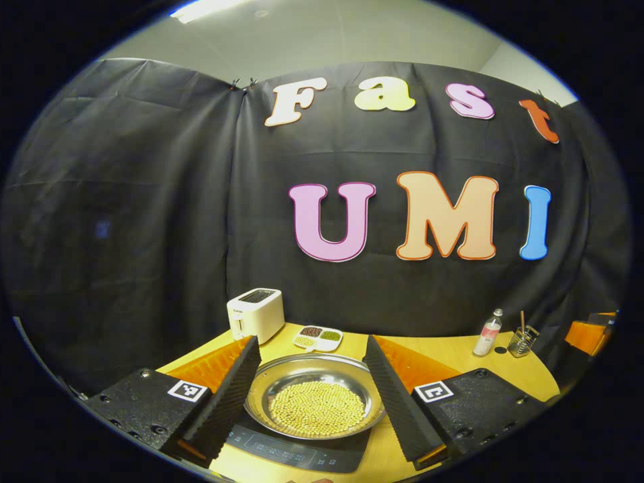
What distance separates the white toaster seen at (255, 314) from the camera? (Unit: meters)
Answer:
That's 0.555 meters.
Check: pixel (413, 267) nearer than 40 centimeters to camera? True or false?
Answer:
false
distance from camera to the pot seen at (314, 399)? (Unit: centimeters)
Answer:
It's 31.7 centimeters away.
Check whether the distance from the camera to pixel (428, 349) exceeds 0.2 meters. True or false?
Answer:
true
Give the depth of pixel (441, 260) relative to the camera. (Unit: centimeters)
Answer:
Around 57.5 centimeters.
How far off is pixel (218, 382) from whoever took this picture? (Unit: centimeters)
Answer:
7.2 centimeters from the camera.
